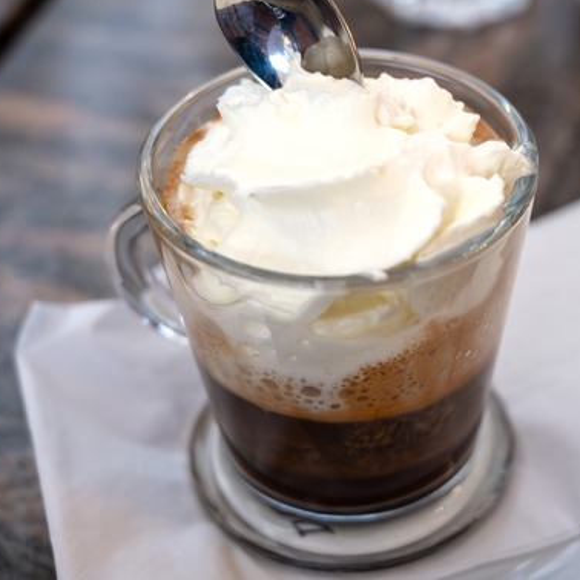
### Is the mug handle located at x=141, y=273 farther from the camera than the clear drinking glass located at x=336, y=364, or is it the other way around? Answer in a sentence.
My answer is the mug handle.

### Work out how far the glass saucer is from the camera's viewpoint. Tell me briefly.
Roughly 32.8 centimeters.

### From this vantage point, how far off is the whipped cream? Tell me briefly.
Approximately 28.3 centimeters.

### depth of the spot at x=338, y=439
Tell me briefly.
Roughly 31.2 centimeters from the viewpoint.

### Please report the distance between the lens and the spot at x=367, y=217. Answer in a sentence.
I'd estimate 28.7 centimeters.

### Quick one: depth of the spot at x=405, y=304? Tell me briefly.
Looks like 28.7 centimeters.

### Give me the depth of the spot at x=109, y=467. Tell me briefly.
Roughly 33.2 centimeters from the viewpoint.

